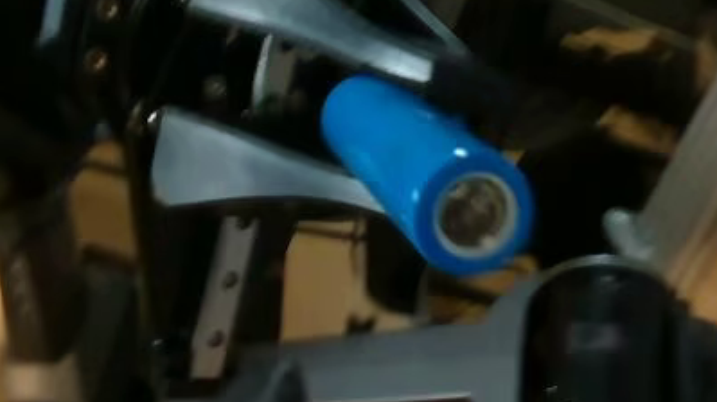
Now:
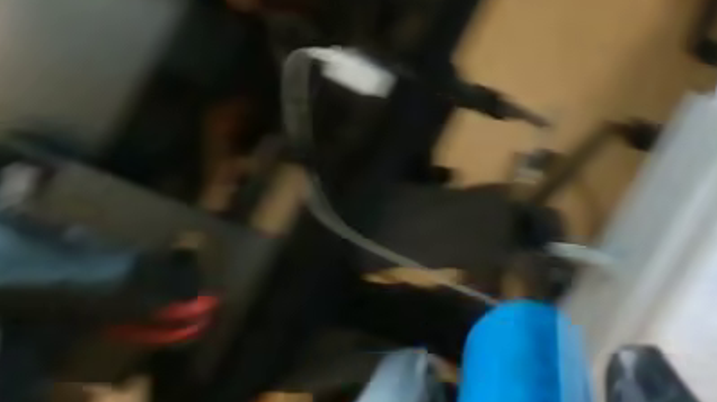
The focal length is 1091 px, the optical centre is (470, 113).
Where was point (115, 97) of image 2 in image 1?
out of view
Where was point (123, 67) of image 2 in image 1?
out of view
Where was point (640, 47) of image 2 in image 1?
out of view
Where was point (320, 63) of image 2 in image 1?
out of view
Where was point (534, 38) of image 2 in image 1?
out of view
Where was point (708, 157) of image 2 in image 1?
out of view
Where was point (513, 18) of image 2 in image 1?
out of view
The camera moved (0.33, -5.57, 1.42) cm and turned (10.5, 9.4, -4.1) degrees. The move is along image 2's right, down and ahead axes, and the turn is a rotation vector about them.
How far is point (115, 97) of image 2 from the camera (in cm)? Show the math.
Same point in image 1: out of view, so can't triangulate
Estimated depth ≈ 128.3 cm
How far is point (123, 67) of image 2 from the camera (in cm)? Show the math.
Same point in image 1: out of view, so can't triangulate
Estimated depth ≈ 128.2 cm
